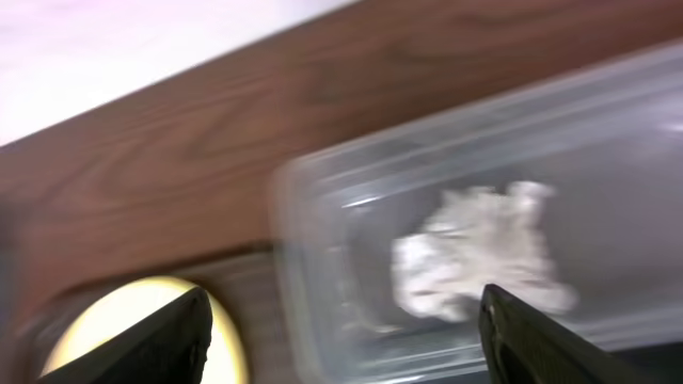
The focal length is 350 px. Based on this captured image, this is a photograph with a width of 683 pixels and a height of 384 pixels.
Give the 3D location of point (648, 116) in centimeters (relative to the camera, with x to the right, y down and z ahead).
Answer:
(23.6, -5.6, 26.1)

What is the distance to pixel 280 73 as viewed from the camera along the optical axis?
0.36 metres

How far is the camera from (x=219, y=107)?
36.7cm

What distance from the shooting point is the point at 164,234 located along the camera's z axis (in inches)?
13.40

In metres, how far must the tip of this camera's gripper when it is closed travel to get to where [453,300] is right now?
0.18

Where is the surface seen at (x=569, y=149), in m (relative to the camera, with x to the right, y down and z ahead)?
(0.182, -0.032, 0.270)

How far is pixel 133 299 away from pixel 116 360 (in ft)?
0.95

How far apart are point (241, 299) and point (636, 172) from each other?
0.33 m

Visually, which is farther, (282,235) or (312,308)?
(282,235)

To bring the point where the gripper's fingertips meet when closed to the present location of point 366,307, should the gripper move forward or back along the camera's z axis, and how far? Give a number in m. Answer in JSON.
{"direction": "forward", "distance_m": 0.177}

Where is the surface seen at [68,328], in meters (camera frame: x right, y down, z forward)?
(-0.261, 0.133, 0.332)

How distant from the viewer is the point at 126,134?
387mm

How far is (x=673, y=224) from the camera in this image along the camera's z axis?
0.790ft

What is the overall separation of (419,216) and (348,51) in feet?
0.60

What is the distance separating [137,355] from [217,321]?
0.24 meters

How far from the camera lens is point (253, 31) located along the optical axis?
366mm

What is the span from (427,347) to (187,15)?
361 millimetres

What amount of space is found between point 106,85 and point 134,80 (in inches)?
1.23

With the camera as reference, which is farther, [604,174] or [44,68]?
[44,68]

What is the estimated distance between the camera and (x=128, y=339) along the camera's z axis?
6.7 cm

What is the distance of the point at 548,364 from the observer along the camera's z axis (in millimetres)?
62

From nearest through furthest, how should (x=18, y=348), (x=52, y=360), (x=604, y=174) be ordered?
(x=604, y=174), (x=52, y=360), (x=18, y=348)

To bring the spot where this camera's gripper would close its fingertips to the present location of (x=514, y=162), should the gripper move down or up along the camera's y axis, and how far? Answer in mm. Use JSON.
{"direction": "up", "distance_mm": 57}

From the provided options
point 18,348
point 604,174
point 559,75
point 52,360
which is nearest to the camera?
point 604,174

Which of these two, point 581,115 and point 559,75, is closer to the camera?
point 581,115

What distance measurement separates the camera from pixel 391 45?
0.34 m

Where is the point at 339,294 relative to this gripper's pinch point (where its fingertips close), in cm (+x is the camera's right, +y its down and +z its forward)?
(0.1, 5.0, 18.5)
